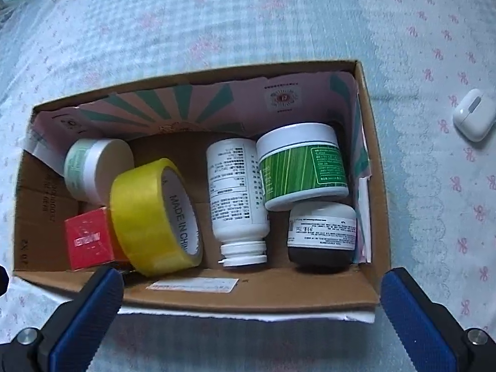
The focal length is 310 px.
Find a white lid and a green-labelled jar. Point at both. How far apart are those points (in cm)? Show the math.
White lid: pixel (300, 134), depth ≈ 22.5 cm
Green-labelled jar: pixel (302, 167), depth ≈ 21.9 cm
Offset in the image plane ≈ 2.5 cm
Depth offset = 22.5 − 21.9 = 0.6 cm
Straight-line distance = √(offset in the image plane² + depth offset²) = √(2.5² + 0.6²) = 2.6 cm
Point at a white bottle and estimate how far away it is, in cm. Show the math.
Location: (237, 197)
Edge pixels: (229, 138), (245, 265)
Span in pixels = √((245 − 229)² + (265 − 138)²) = 128 px
True span ≈ 10.6 cm
Depth = focal length × true span ÷ span in pixels = 310 × 10.6 ÷ 128 = 25.7 cm
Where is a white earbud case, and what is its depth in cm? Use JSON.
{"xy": [474, 115], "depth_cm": 24.3}
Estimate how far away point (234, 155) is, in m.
0.25
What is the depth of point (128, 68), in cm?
35.8
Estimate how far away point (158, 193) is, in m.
0.21
